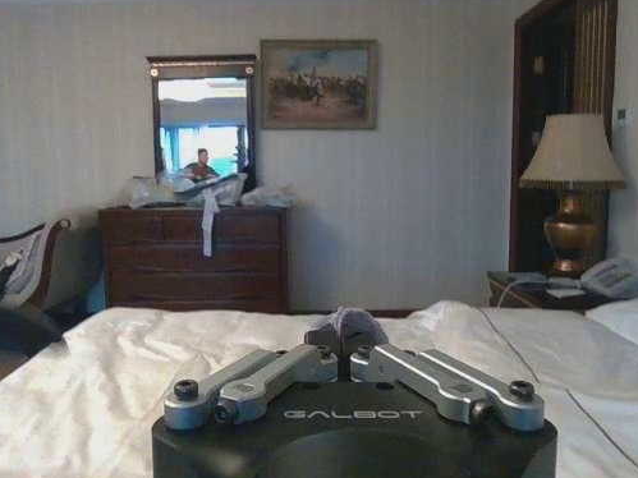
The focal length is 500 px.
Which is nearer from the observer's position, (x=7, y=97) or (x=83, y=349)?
(x=83, y=349)

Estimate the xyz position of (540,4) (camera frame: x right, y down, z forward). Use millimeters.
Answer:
(1345, -1430, 3001)

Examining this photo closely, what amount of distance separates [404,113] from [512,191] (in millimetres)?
931

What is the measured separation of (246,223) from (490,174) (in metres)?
1.770

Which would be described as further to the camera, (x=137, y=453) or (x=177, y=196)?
(x=177, y=196)

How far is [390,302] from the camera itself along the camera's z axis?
3.668 metres

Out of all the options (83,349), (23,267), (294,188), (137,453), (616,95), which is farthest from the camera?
(294,188)

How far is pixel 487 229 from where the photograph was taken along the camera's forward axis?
3612 millimetres

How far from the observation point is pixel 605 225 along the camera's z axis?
7.810 feet

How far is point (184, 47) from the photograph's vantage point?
11.237 ft

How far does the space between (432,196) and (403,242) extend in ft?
1.276

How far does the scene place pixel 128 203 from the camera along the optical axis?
3191 mm

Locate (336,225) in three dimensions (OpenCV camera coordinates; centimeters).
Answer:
(12.6, -9.8, 359.5)

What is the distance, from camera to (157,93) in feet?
11.221

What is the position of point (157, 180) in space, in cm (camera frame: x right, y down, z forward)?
(-106.0, -38.4, 326.6)

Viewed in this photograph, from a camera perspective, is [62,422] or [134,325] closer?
[62,422]

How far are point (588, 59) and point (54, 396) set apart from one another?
8.796ft

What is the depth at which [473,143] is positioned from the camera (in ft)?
11.597

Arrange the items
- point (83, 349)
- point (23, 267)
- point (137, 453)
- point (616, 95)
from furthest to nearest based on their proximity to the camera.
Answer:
point (23, 267)
point (616, 95)
point (83, 349)
point (137, 453)

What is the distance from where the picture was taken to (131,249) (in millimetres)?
3117

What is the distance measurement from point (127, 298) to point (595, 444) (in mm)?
2896

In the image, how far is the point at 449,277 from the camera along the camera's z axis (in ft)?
11.981

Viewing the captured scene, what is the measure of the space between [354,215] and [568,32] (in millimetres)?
1762
